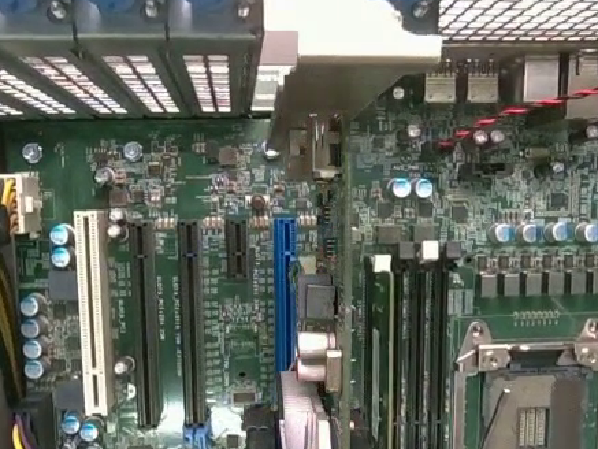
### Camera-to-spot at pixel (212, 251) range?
23.3 centimetres

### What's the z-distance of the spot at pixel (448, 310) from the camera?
24.5 centimetres

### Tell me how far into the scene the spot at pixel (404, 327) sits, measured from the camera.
24.1 centimetres

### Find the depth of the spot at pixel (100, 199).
22.7 centimetres

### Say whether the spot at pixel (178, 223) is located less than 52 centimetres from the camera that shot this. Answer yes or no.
yes

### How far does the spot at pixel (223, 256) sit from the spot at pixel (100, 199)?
5.8 centimetres

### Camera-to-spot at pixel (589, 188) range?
25.1 centimetres

